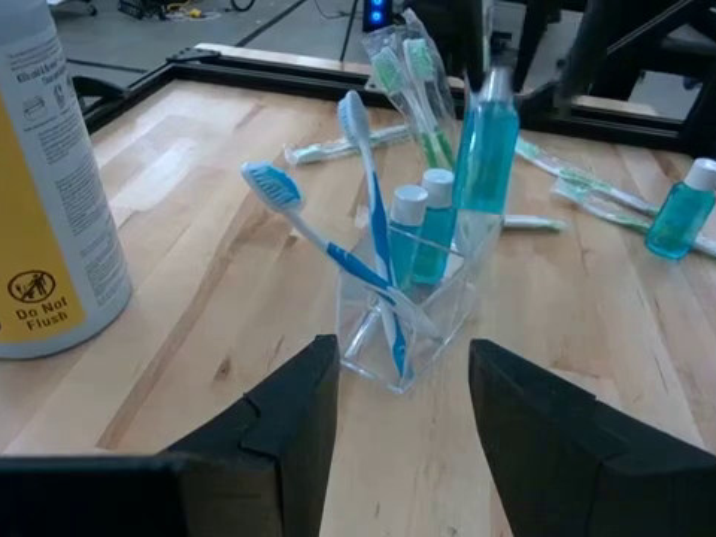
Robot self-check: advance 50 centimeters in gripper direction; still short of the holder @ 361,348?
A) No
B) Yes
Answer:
A
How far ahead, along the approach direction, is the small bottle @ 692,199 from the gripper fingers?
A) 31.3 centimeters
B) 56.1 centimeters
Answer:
A
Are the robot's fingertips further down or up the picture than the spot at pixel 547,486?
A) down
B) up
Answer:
B
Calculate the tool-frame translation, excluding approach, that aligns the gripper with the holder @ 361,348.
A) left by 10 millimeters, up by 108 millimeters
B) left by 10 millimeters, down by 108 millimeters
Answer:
B
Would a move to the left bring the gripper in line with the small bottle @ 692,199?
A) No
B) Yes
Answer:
A
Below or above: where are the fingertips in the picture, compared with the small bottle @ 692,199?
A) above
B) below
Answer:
B
